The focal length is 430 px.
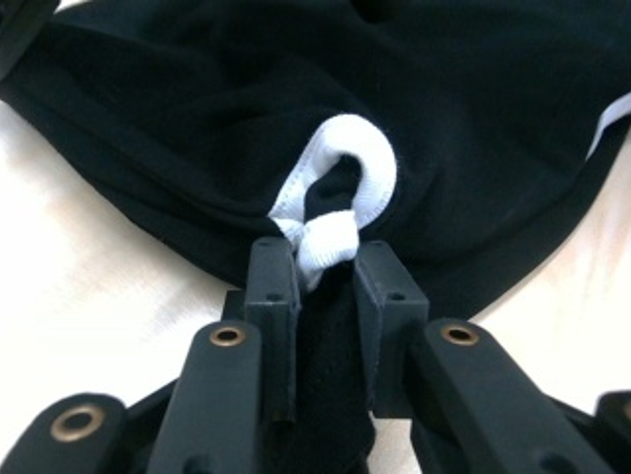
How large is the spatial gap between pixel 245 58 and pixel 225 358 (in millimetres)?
145

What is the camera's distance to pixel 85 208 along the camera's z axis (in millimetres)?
128

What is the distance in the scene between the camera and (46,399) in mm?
102

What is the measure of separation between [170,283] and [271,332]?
59mm

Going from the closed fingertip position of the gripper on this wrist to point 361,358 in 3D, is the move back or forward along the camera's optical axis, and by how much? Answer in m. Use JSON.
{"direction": "back", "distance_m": 0.023}

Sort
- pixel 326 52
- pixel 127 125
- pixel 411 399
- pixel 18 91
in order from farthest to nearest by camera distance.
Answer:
pixel 326 52
pixel 127 125
pixel 18 91
pixel 411 399

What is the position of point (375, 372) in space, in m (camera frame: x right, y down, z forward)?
(0.011, 0.025, 0.080)

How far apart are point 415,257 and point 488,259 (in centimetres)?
3.1

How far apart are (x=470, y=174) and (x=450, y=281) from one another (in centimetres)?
5.4

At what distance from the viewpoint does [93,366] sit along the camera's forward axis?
4.29 inches

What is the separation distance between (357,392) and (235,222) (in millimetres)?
59

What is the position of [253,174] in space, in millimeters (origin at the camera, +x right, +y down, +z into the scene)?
(-20, -20, 136)

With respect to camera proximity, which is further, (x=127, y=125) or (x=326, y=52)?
(x=326, y=52)

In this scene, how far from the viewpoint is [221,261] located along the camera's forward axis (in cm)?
11.6

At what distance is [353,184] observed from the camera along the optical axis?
0.137 m

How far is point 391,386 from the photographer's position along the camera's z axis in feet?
0.263

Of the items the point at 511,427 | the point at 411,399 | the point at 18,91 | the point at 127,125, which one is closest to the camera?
the point at 511,427

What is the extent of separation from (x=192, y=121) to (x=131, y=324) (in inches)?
2.92

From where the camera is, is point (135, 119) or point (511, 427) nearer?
point (511, 427)

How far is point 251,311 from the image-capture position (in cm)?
7.9

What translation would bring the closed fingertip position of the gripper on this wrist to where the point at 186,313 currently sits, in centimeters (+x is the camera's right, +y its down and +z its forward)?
(-3.9, 1.6, 0.9)

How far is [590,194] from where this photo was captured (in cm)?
17.7

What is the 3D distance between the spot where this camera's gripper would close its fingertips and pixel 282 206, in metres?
0.025

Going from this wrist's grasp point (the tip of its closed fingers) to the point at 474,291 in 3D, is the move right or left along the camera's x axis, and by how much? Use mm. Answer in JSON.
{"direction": "right", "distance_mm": 46}

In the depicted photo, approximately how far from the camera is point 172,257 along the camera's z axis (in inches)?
4.65

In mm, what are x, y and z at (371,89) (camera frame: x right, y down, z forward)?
(22, -59, 175)

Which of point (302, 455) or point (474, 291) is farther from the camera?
point (474, 291)
